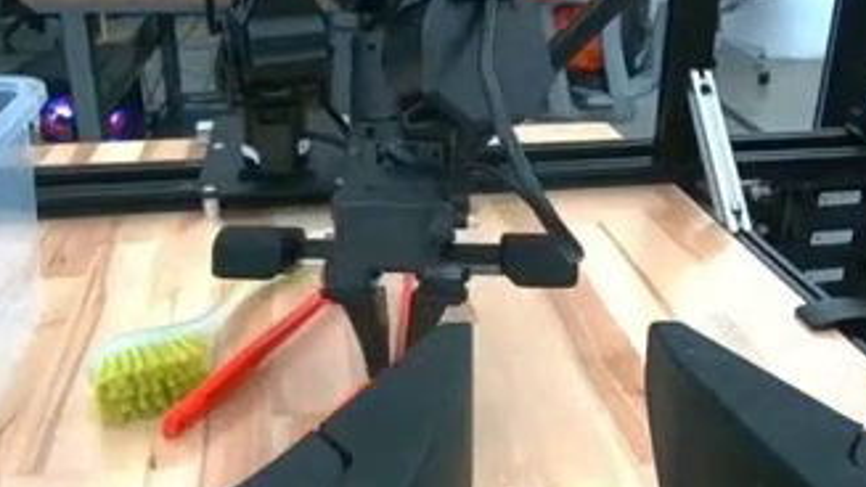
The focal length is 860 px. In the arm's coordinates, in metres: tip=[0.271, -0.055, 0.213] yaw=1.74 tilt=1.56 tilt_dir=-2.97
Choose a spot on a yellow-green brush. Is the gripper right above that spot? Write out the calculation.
Yellow-green brush: at (173, 369)
Going straight down, the gripper lands: below the image
Gap right in the image ≈ -0.186 m
Gap up in the image ≈ 0.310 m
Image right, in the arm's axes = (cos(yaw), sin(yaw)) = (cos(1.74), sin(1.74)) = (-0.168, 0.986)
Image up, in the arm's axes = (-sin(yaw), cos(yaw)) = (-0.986, -0.168)
Move = gap right × image right + gap up × image up = -0.186 × (-0.168, 0.986) + 0.310 × (-0.986, -0.168) = (-0.274, -0.235) m
Target = tip + move = (0.271, -0.055) + (-0.274, -0.235) = (-0.003, -0.290) m
Length of the move = √((-0.274)² + (-0.235)²) = 0.361 m
Lined up (within 0.02 m)? 0.361 ≥ 0.02, so no
